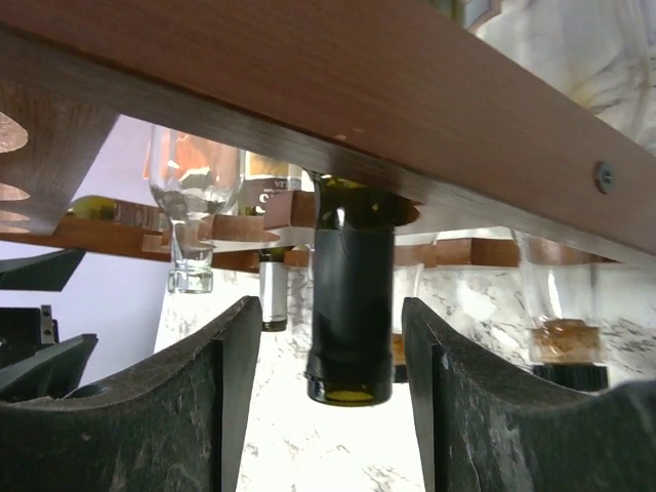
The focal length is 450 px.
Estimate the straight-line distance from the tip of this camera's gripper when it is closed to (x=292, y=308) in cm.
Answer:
33.4

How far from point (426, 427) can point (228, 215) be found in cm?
20.3

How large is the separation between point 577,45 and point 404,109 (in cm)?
22.6

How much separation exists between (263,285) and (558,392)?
15.58 inches

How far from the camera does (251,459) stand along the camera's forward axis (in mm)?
504

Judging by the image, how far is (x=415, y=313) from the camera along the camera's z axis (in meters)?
0.121

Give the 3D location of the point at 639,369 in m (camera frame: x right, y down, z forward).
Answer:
(0.145, 0.057, 0.197)

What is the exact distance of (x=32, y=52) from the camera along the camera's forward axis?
0.161ft

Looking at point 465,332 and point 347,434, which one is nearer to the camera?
point 465,332

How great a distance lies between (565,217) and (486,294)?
0.188 metres

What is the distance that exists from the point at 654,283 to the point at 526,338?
0.237ft

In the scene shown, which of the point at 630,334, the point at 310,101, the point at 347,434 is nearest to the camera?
the point at 310,101

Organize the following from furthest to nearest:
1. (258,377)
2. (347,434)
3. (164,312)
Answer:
(164,312), (258,377), (347,434)

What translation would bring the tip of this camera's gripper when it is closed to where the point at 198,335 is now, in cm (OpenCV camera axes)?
(-3.2, 0.1, -4.4)

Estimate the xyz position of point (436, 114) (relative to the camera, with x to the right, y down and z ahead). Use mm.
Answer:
(18, -22, 74)

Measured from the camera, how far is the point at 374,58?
6.8 centimetres

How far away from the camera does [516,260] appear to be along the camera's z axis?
24.2cm

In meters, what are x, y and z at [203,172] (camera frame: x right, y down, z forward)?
(-0.079, -0.047, 0.287)

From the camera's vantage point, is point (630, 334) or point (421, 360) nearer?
point (421, 360)

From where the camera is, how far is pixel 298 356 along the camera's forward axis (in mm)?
453

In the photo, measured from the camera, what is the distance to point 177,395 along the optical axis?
0.244ft

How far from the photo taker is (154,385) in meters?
0.076

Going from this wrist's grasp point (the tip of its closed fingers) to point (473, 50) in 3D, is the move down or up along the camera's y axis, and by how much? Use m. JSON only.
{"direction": "up", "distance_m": 0.056}

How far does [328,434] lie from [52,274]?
0.291 meters

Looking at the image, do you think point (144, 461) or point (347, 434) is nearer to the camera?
point (144, 461)

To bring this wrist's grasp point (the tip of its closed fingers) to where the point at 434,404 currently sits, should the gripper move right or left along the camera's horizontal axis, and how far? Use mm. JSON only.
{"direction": "right", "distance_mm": 19}

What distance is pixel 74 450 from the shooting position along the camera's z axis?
51 mm
